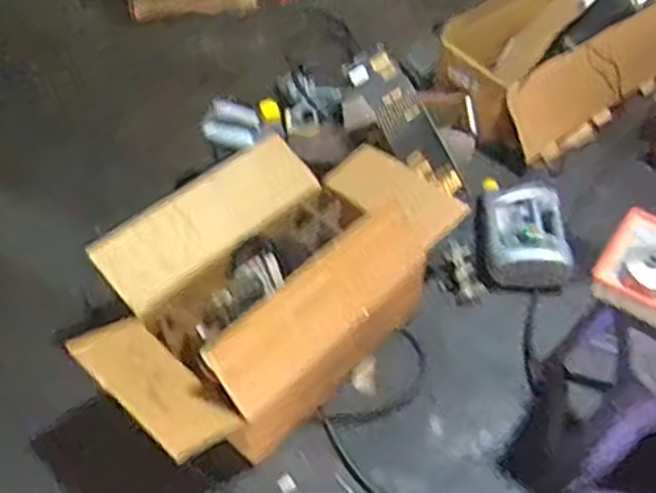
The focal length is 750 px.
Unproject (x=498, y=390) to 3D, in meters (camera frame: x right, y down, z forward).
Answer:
(0.402, 0.339, 1.756)

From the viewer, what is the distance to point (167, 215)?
1.725 m

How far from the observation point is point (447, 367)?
69.90 inches

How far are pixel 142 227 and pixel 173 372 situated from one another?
35.7 cm

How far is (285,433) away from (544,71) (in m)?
1.483

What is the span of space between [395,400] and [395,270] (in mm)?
297

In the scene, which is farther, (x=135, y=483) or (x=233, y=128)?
(x=233, y=128)

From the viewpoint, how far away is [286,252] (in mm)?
1574

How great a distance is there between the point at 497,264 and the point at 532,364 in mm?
271

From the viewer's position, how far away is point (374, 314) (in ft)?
5.482

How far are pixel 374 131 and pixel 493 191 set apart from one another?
0.391m

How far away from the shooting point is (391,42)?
2587 mm

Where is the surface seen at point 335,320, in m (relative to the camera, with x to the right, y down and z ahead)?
(0.017, 0.162, 1.637)

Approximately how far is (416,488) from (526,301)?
55.4 cm

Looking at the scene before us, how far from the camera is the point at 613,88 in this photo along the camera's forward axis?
2.349 meters

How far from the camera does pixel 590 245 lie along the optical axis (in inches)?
89.05

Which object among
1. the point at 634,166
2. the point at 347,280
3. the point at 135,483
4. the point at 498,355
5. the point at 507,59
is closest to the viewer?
the point at 135,483

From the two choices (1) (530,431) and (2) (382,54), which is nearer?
(1) (530,431)

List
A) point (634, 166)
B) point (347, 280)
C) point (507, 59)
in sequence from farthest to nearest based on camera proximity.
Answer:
point (507, 59)
point (634, 166)
point (347, 280)

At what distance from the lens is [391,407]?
1.694m

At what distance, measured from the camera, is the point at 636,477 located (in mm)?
1630

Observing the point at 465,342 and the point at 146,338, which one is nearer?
the point at 146,338

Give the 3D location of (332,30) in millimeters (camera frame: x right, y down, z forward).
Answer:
(19, -791, 2741)
